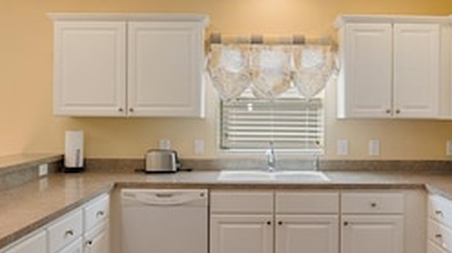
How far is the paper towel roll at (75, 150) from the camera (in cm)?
343.8
